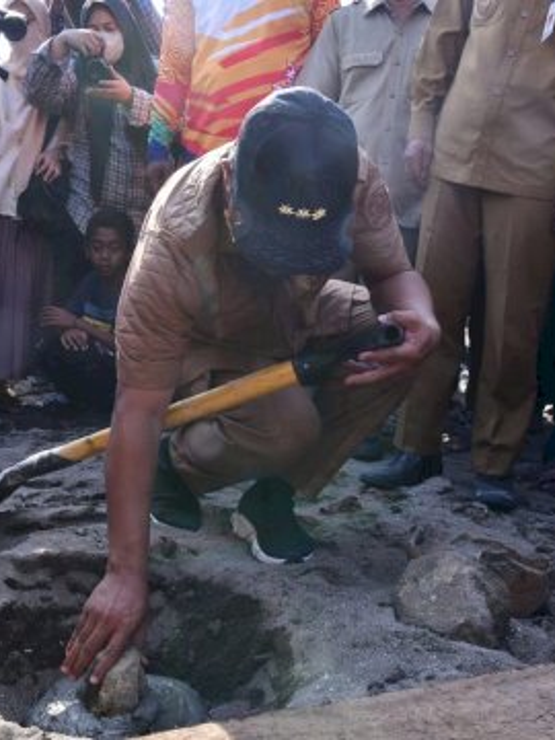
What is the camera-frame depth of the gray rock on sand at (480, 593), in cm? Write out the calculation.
Opposite edges: (394, 593), (548, 592)
Actual size across the view ≈ 36.8 cm
Size in pixels = sqrt((548 - 394)^2 + (593 - 592)^2) = 154 px
Focal length ≈ 1160 px
Distance = focal length * actual size / size in pixels = 1160 * 36.8 / 154 = 277.2 cm
